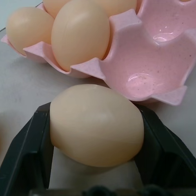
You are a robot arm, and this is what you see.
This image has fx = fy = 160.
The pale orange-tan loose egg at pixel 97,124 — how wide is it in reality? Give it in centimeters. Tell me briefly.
4.1 cm
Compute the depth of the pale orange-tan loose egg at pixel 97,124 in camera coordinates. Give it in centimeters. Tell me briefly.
Roughly 6.4 cm from the viewpoint.
